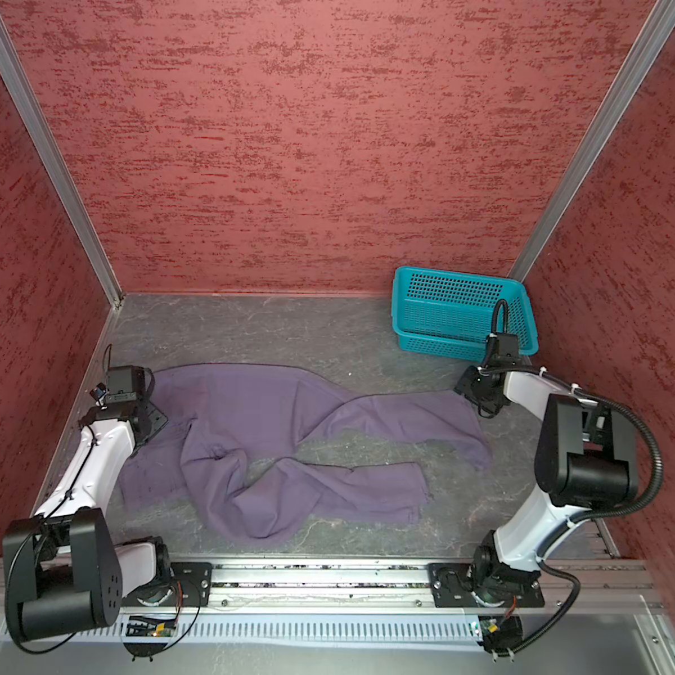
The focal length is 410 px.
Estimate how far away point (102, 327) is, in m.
1.215
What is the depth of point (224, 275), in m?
1.219
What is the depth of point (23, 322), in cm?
84.6
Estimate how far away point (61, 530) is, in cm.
44.0
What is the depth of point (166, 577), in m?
0.685
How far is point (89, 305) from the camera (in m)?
1.135
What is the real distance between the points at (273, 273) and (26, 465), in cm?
76.4
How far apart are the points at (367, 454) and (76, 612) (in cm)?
64.3
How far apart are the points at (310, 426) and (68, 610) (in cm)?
59.7
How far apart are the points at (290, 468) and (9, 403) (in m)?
0.583
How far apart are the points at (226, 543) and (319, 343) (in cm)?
54.9
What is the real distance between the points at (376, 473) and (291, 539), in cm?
23.1
